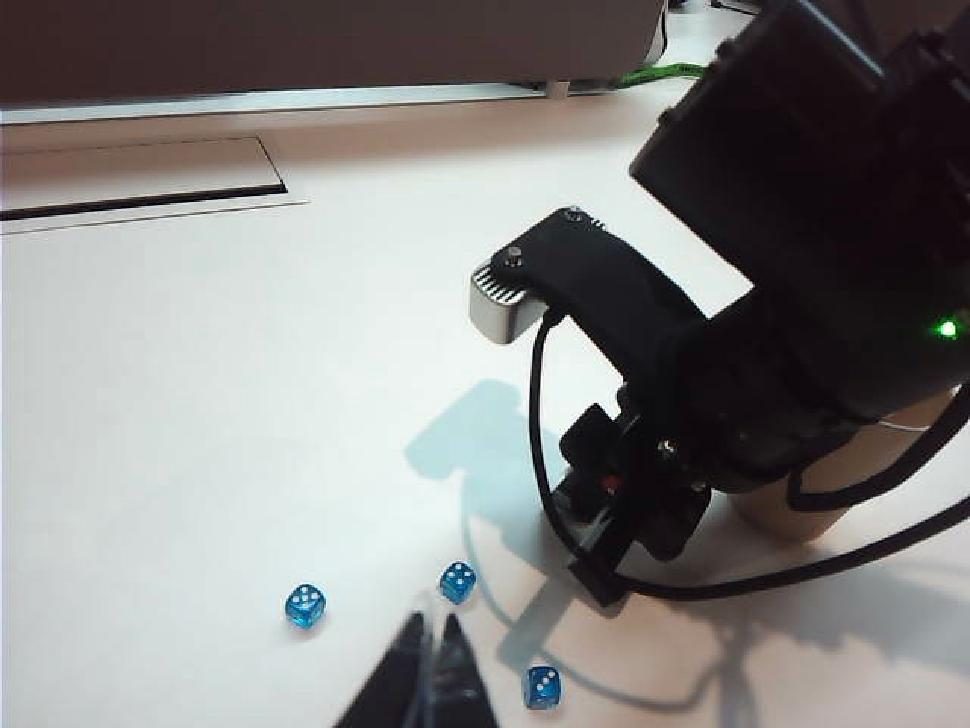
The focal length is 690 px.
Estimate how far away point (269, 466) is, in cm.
32.6
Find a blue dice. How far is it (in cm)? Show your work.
Position in the image: (305, 605)
Edges: (292, 593), (317, 619)
Size in pixels = √((317 - 292)² + (619 - 593)²) = 36 px
True size ≈ 1.4 cm
Depth = focal length × true size / size in pixels = 690 × 1.4 / 36 = 26.8 cm
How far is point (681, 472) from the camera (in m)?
0.244
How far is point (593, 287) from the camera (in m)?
0.240
